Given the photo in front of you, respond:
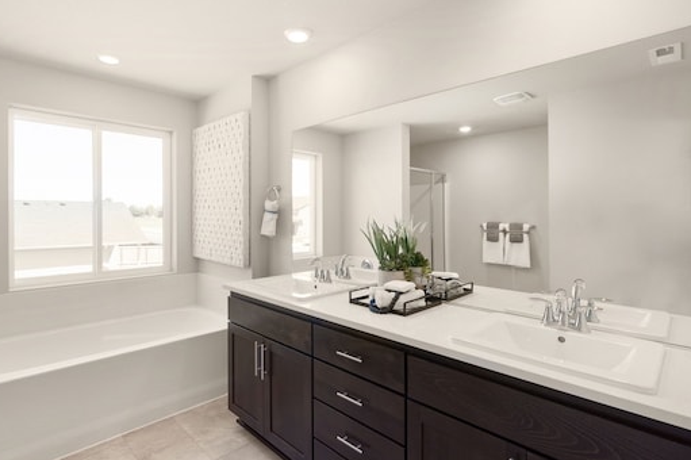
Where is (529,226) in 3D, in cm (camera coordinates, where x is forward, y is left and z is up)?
(176, -82, 2)

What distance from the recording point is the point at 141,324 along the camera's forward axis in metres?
3.34

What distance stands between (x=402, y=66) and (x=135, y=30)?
1639 millimetres

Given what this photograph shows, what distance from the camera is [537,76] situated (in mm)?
1665

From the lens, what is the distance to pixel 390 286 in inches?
69.9

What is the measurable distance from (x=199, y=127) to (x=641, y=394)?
3.66m

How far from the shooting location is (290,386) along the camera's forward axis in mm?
1982

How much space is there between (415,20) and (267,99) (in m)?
1.46

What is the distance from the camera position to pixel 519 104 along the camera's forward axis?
1.76 metres

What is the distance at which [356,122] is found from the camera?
7.92ft

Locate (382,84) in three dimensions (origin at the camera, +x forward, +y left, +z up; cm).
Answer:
(226, -21, 87)

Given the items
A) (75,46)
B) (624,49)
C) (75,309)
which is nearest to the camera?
(624,49)

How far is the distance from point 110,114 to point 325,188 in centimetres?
207

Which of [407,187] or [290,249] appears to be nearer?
[407,187]

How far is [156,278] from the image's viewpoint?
11.5 feet

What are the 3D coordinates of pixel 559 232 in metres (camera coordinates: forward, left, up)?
(1.68, -0.90, -0.01)

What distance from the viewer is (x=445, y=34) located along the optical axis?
196 cm

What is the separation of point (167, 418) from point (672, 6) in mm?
3347

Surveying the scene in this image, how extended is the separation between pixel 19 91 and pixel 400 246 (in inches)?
118

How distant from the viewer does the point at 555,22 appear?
1.60m

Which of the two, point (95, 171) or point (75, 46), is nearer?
point (75, 46)

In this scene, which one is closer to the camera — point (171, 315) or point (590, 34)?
point (590, 34)

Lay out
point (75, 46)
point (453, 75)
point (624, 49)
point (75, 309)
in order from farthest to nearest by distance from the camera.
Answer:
point (75, 309), point (75, 46), point (453, 75), point (624, 49)
